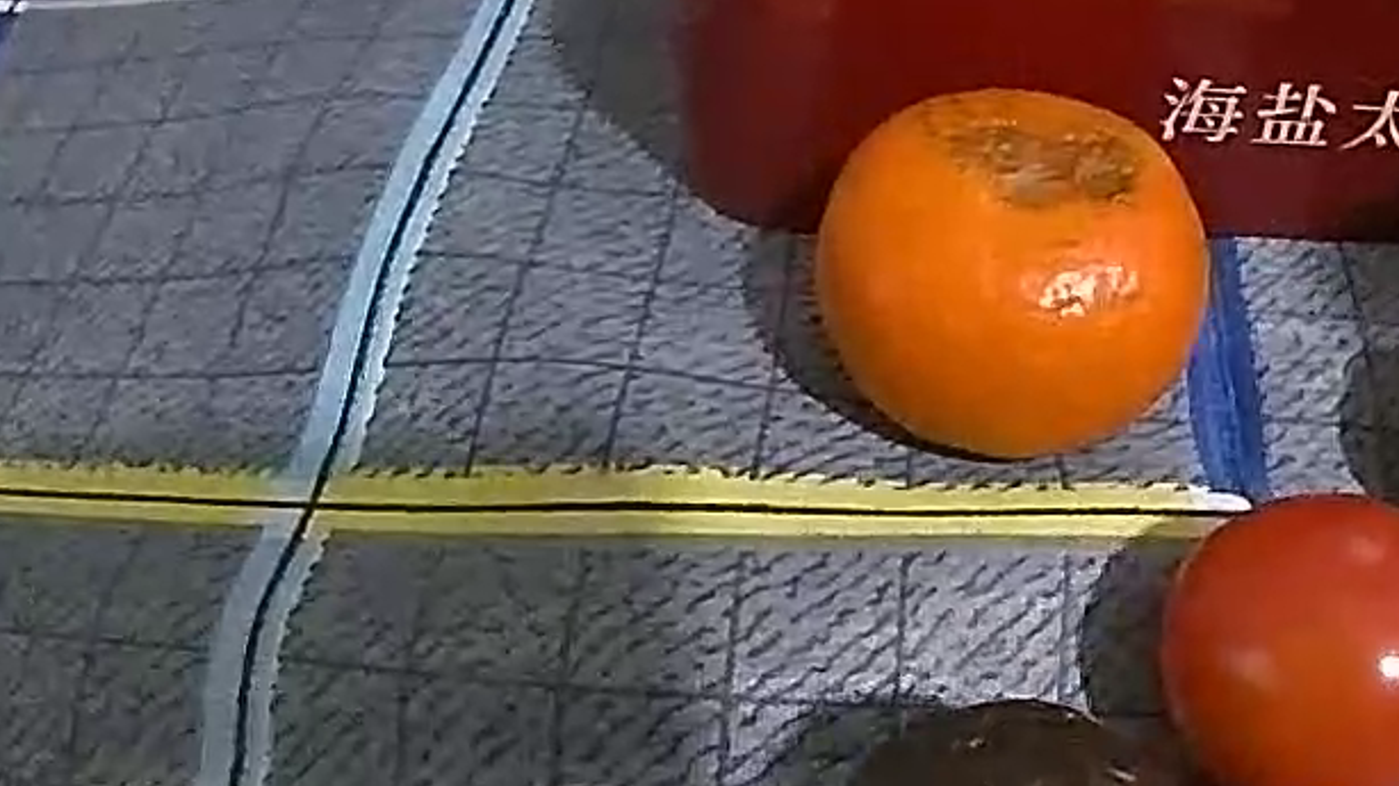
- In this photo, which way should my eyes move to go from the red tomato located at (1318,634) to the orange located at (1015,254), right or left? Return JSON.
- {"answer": "left"}
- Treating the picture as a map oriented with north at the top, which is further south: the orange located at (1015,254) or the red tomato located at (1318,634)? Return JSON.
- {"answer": "the red tomato"}
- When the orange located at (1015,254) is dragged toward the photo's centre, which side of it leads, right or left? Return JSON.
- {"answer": "left"}
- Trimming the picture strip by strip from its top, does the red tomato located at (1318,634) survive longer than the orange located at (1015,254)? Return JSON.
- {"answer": "yes"}
